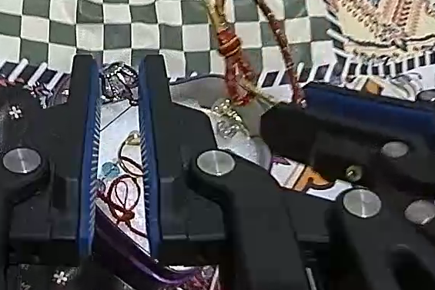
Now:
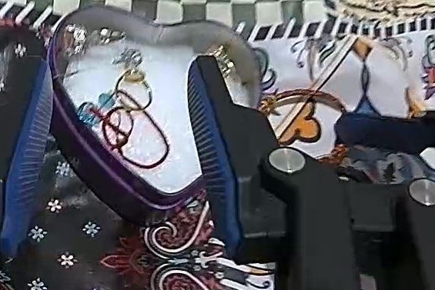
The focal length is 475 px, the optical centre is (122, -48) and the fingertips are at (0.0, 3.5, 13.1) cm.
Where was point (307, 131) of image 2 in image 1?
[319, 181]
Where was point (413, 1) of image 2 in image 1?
[420, 32]
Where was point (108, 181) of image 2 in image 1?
[113, 253]
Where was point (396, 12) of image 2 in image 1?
[404, 46]
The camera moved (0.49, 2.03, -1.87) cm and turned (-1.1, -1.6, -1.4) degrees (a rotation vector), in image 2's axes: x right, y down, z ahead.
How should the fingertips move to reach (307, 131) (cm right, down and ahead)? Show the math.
Same point in image 1: (319, 181)
Lens distortion: too large to triangulate
Depth: about 22.5 cm
Right of the camera: about 9.8 cm
Down from the camera: about 9.5 cm
Offset = (right, down, depth) - fingertips = (9.8, 9.5, 22.5) - (0.0, 3.5, 13.1) = (9.8, 6.0, 9.4) cm
If I closed now, would that point be between the fingertips? no
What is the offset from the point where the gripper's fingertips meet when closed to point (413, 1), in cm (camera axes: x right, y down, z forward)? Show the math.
Same point in image 1: (420, 32)
Lens distortion: too large to triangulate
Depth: about 29.0 cm
Right of the camera: about 20.6 cm
Down from the camera: about 3.5 cm
Offset = (right, down, depth) - fingertips = (20.6, 3.5, 29.0) - (0.0, 3.5, 13.1) = (20.6, 0.0, 15.9) cm
If I closed now, would that point be between the fingertips? no
